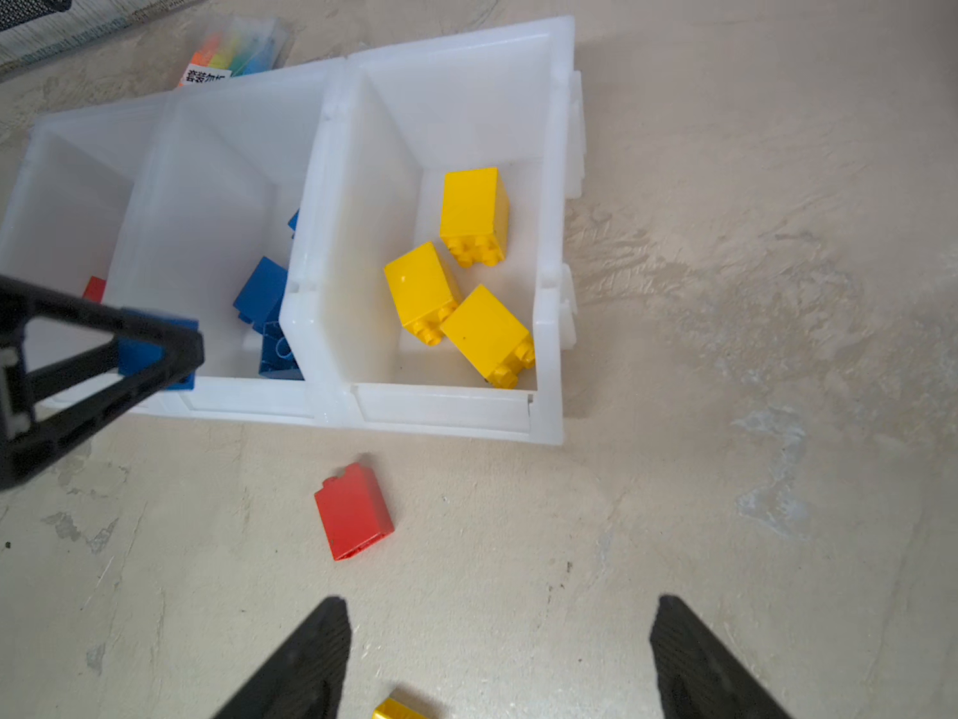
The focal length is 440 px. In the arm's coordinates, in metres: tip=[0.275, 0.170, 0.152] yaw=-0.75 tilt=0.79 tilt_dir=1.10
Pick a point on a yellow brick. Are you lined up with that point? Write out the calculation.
Yellow brick: pixel (476, 199)
Spot straight below the gripper: (570, 564)
Gap right in the image ≈ -0.037 m
Gap up in the image ≈ 0.181 m
Image right, in the arm's axes = (cos(yaw), sin(yaw)) = (cos(-0.75), sin(-0.75)) = (0.732, -0.682)
Image up, in the arm's axes = (-sin(yaw), cos(yaw)) = (0.682, 0.732)
Move = gap right × image right + gap up × image up = -0.037 × (0.732, -0.682) + 0.181 × (0.682, 0.732) = (0.096, 0.158) m
Goal = tip + move = (0.275, 0.170) + (0.096, 0.158) = (0.371, 0.328) m
Length of the move = √(0.096² + 0.158²) = 0.185 m
Lined up (within 0.02 m)? 0.185 ≥ 0.02, so no
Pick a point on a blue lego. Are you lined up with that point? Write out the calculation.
Blue lego: pixel (257, 303)
Spot straight below the gripper: (570, 564)
Gap right in the image ≈ -0.194 m
Gap up in the image ≈ 0.150 m
Image right, in the arm's axes = (cos(yaw), sin(yaw)) = (cos(-0.75), sin(-0.75)) = (0.732, -0.682)
Image up, in the arm's axes = (-sin(yaw), cos(yaw)) = (0.682, 0.732)
Move = gap right × image right + gap up × image up = -0.194 × (0.732, -0.682) + 0.150 × (0.682, 0.732) = (-0.040, 0.242) m
Goal = tip + move = (0.275, 0.170) + (-0.040, 0.242) = (0.235, 0.412) m
Length of the move = √((-0.040)² + 0.242²) = 0.245 m
Lined up (within 0.02 m)? 0.245 ≥ 0.02, so no
